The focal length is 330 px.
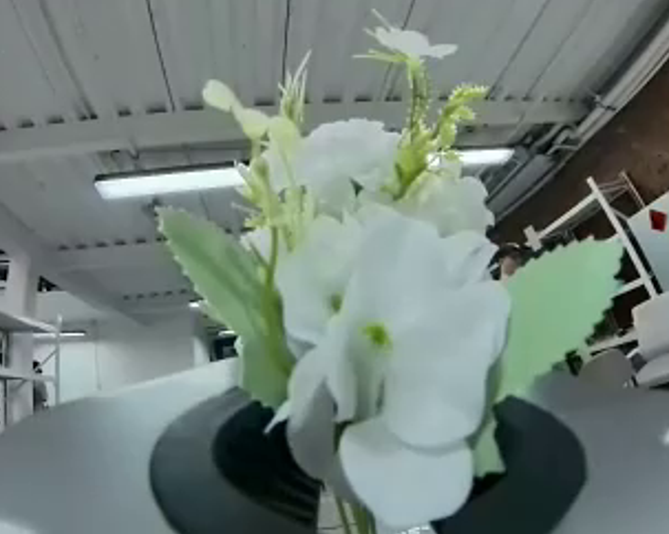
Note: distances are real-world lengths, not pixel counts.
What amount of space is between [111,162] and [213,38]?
54.93 inches

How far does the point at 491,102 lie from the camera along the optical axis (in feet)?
8.136

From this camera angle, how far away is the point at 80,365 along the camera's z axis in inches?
196.97

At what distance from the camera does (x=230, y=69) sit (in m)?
1.759

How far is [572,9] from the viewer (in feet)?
5.301

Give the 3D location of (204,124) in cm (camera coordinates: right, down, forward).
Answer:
(-87.2, -89.5, 198.2)

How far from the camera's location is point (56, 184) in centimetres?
237.0

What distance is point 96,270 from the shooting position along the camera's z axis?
4047 mm

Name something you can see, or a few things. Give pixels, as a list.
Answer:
- flowers (378, 281)

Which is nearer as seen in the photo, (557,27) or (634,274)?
(557,27)

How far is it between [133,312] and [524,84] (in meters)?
6.178

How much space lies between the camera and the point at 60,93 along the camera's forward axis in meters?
1.579

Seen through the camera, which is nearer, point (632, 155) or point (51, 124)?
point (51, 124)

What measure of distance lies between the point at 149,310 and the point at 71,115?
4154mm

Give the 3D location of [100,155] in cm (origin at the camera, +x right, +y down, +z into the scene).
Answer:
(-180.9, -75.7, 219.4)

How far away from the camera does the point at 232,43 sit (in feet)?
5.180

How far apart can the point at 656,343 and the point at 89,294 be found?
6205 mm

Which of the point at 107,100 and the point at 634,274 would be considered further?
the point at 634,274
